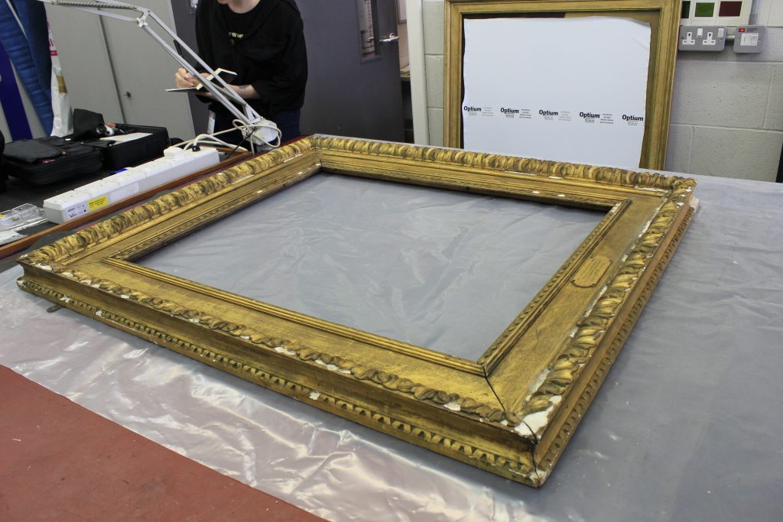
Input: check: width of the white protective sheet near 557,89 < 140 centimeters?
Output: Yes.
